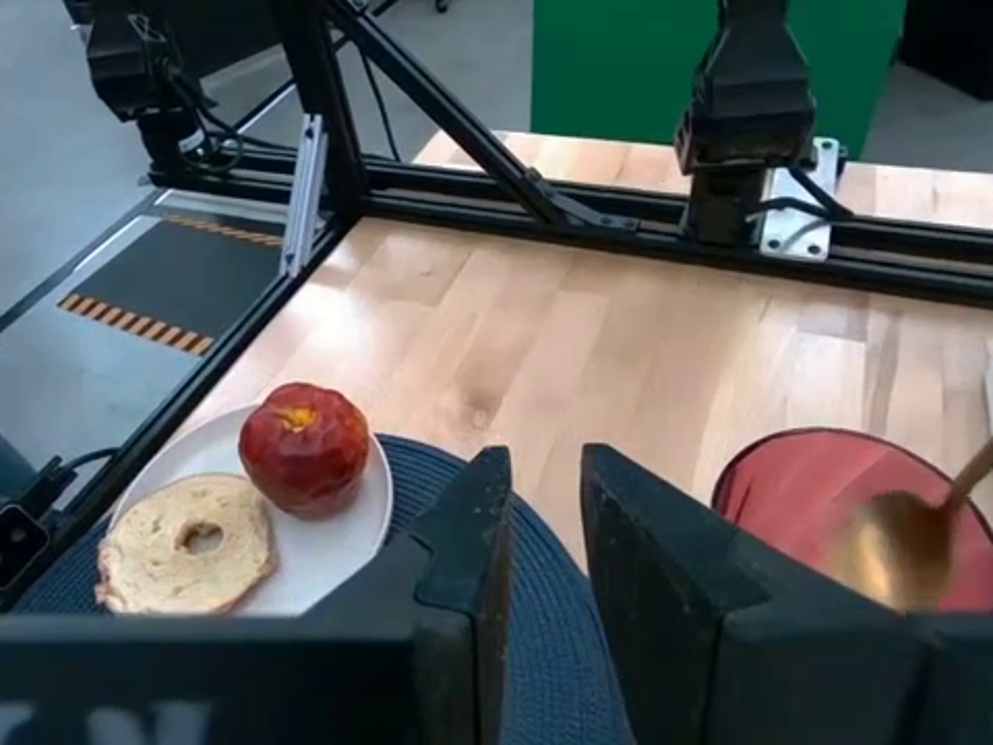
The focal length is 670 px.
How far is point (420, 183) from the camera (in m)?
0.707
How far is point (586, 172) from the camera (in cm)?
72.2
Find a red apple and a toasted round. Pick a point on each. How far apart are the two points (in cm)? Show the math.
Red apple: pixel (305, 443), depth ≈ 38.1 cm
Toasted round: pixel (191, 543), depth ≈ 42.9 cm
Gap in the image plane ≈ 11.0 cm
Depth gap = 42.9 - 38.1 = 4.8 cm
Distance = √(gap in the image plane² + depth gap²) = √(11.0² + 4.8²) = 12.0 cm
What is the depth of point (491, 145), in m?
0.600
